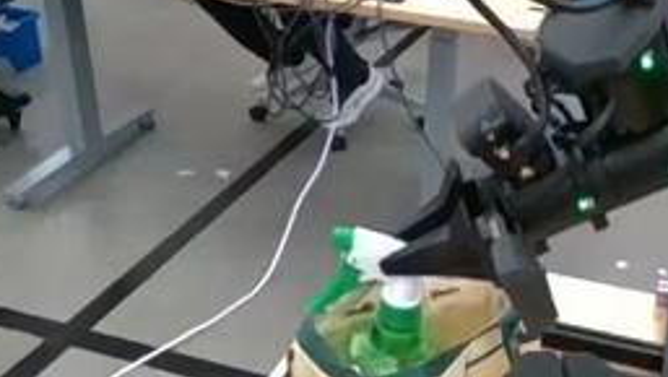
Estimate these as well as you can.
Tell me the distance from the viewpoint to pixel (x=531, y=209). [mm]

It's roughly 507 millimetres from the lens.

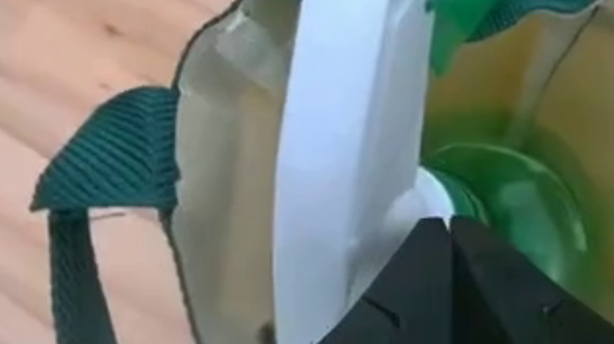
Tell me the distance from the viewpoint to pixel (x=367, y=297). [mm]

It's roughly 74 millimetres from the lens.

